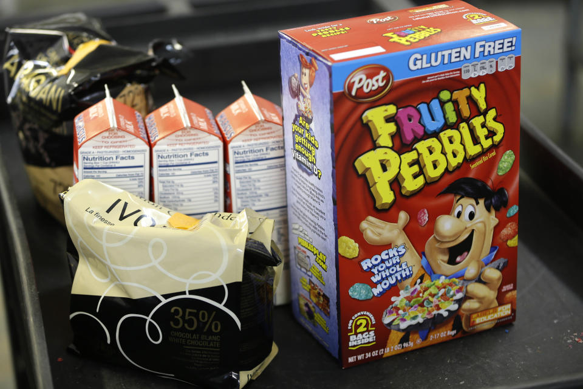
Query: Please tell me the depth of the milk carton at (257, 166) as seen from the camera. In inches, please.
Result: 43.9 inches
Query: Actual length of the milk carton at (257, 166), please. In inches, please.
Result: 9.3 inches
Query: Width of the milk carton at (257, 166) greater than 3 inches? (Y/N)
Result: N
